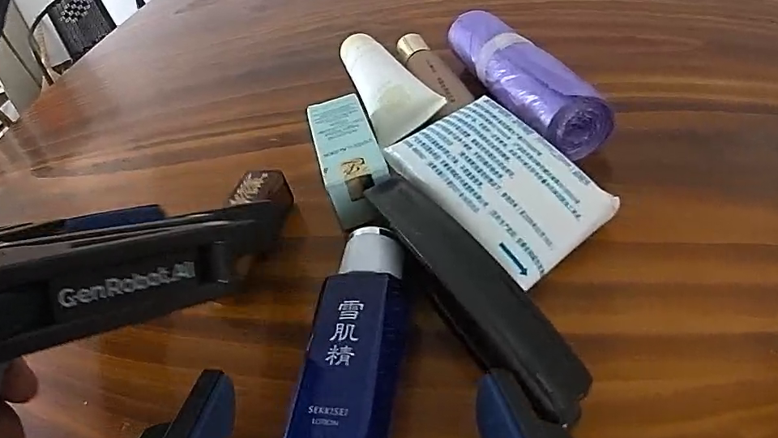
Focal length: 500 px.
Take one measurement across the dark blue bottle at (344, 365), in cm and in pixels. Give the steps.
Physical size ~ 2.6 cm
Opposite edges: (304, 356), (397, 377)
Apparent size = sqrt((397 - 304)**2 + (377 - 356)**2) = 95 px
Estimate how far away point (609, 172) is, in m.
0.179
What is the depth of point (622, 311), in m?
0.139
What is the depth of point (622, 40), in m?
0.247
